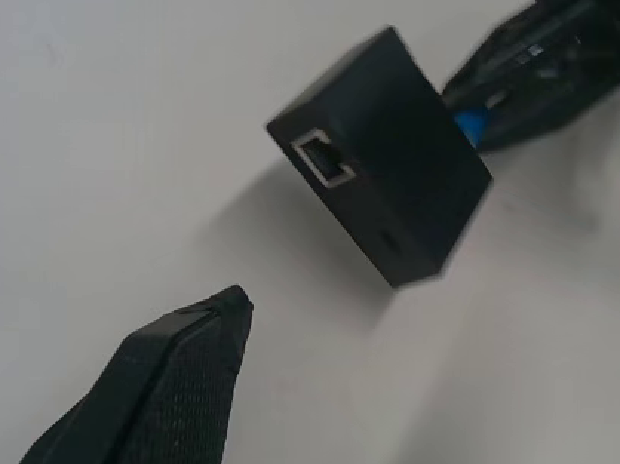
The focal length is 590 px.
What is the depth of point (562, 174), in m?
0.275
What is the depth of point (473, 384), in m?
0.183
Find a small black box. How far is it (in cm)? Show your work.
Location: (371, 135)
Endpoints: (326, 74), (457, 239)
Apparent size = √((457 − 326)² + (239 − 74)²) = 211 px
Actual size ≈ 5.9 cm
Distance = focal length × actual size ÷ apparent size = 590 × 5.9 ÷ 211 = 16.5 cm
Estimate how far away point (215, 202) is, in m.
0.185
